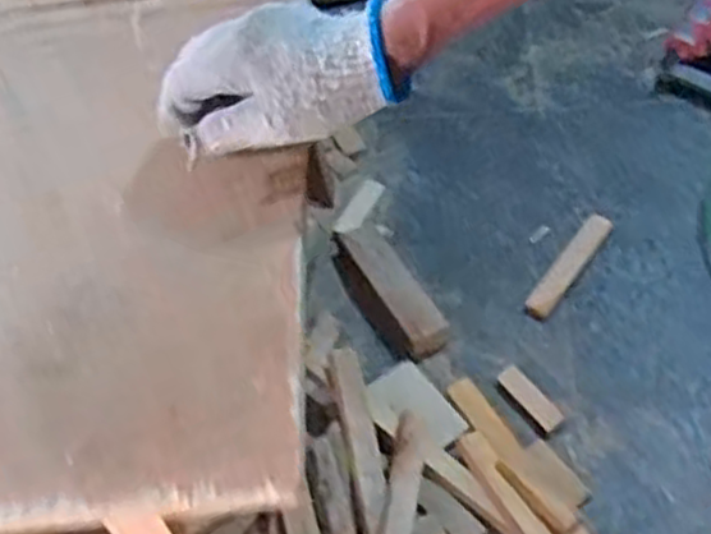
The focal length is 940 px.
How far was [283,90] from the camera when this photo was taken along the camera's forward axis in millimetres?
538

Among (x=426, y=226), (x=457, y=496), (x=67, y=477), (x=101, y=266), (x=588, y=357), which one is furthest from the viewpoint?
(x=426, y=226)

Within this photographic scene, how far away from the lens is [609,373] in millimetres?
1381

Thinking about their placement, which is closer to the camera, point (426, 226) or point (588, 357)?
point (588, 357)

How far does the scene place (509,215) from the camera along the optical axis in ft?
5.11

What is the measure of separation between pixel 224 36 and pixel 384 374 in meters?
0.88

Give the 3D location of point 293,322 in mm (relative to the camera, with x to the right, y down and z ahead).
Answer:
(-34, 31, 536)

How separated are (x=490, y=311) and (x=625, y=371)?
22.6 cm

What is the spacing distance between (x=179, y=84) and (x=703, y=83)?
128.9 cm

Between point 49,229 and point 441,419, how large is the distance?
842 millimetres

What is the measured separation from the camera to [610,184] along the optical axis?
155.8cm

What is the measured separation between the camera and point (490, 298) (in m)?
1.47

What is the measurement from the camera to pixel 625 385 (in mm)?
1362

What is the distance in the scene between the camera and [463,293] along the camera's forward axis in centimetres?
148.1

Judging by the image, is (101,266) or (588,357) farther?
(588,357)

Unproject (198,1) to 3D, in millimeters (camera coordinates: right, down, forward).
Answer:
(-117, -199, 713)

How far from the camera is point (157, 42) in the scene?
0.67 m

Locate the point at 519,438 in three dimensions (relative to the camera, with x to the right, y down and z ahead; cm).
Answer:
(23.2, 24.3, 132.5)

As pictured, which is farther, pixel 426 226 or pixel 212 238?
pixel 426 226

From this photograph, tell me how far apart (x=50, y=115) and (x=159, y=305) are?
0.634ft

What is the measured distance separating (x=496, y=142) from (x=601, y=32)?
28.2 cm

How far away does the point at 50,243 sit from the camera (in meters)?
0.59

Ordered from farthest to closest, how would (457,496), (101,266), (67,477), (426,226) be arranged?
(426,226)
(457,496)
(101,266)
(67,477)
